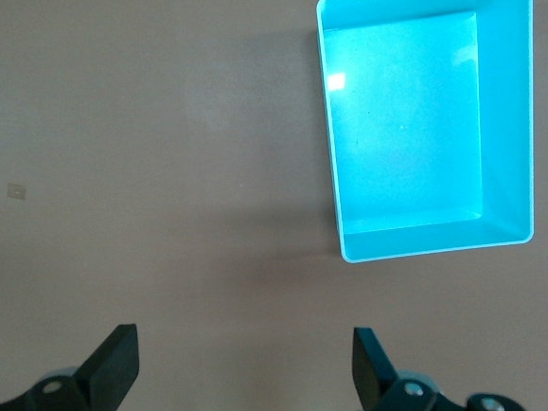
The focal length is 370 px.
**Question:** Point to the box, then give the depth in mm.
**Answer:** x=408, y=126, 528 mm

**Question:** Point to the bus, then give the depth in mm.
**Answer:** I can't see the bus here.

